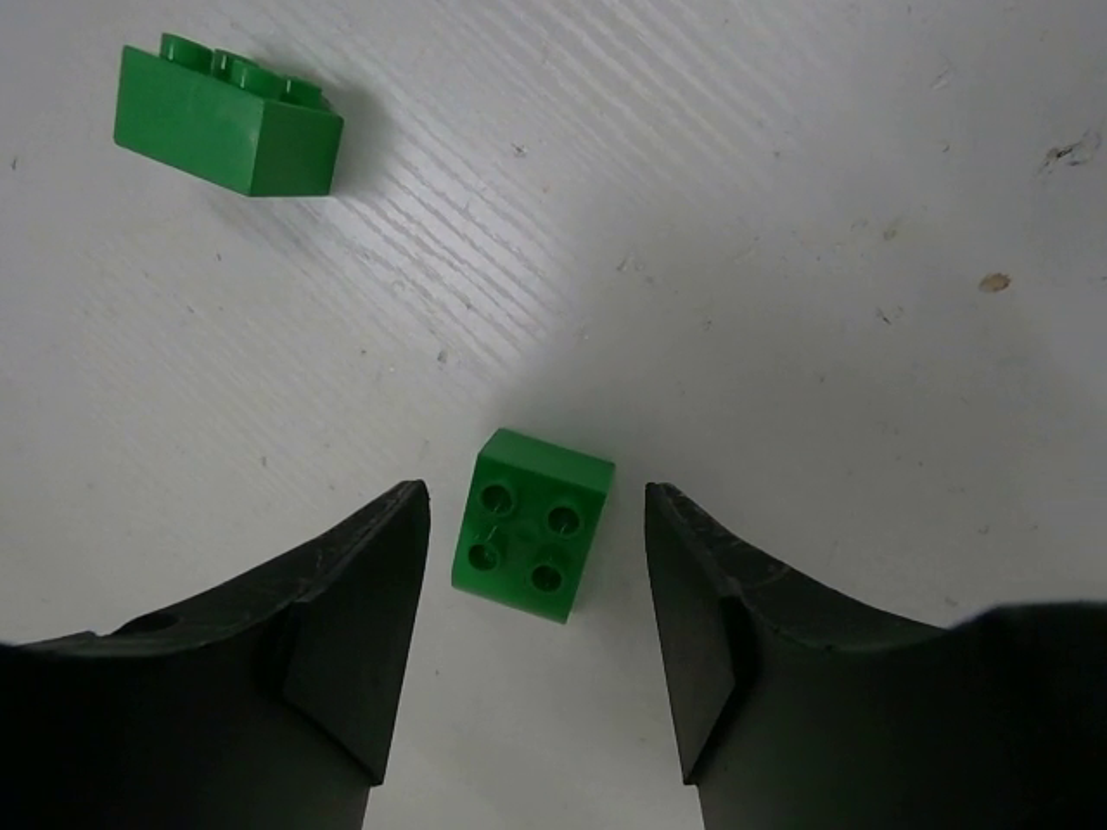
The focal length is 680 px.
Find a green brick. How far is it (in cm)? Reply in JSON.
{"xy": [531, 547], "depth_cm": 16.4}
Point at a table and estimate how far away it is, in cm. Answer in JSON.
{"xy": [831, 260], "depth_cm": 14.9}
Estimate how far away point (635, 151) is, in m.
0.149
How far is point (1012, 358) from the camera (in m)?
0.148
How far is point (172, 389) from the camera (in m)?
0.189
